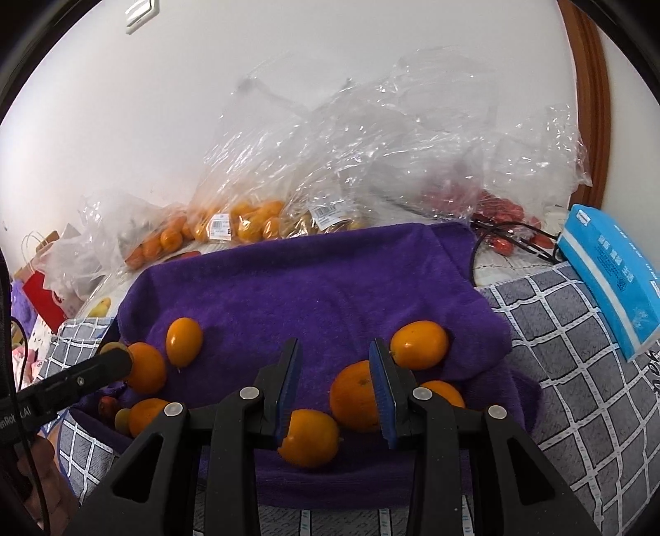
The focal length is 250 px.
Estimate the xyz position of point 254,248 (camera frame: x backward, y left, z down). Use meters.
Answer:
(-0.247, 0.082, -0.033)

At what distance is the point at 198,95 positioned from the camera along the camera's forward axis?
0.282 meters

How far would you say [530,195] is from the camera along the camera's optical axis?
9.99 inches

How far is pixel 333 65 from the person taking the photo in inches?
10.33

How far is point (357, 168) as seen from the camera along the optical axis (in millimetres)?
246

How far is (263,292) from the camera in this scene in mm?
237

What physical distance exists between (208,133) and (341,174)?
0.838 feet

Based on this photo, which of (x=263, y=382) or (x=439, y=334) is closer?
(x=263, y=382)

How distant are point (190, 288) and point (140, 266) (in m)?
0.192

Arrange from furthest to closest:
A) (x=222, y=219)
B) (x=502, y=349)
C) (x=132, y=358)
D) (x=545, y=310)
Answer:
(x=222, y=219), (x=545, y=310), (x=132, y=358), (x=502, y=349)

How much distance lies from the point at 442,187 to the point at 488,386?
0.642ft

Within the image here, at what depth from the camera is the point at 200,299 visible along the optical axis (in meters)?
0.243

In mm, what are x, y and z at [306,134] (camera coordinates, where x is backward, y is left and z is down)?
(-287, 36, -188)

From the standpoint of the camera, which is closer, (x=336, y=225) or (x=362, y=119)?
(x=362, y=119)

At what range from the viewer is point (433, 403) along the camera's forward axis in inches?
2.83

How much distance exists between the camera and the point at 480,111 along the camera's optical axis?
0.492 feet

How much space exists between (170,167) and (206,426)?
469 mm
